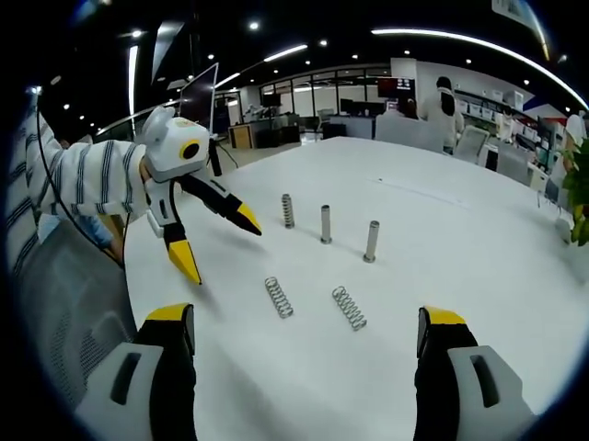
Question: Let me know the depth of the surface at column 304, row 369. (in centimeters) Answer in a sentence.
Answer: The distance from the camera to the surface at column 304, row 369 is 14.0 cm.

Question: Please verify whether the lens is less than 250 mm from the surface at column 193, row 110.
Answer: no

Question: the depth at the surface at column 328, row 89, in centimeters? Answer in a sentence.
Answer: In camera coordinates, the surface at column 328, row 89 has a depth of 487.2 cm.

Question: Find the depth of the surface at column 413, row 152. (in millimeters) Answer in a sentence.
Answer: The z-distance from the camera to the surface at column 413, row 152 is 774 mm.

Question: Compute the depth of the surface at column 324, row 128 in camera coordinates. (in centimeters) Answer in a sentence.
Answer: The camera sees the surface at column 324, row 128 at a depth of 437.7 cm.

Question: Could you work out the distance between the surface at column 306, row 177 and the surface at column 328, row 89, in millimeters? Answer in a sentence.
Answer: As the crow flies, the surface at column 306, row 177 to the surface at column 328, row 89 is 5945 mm.

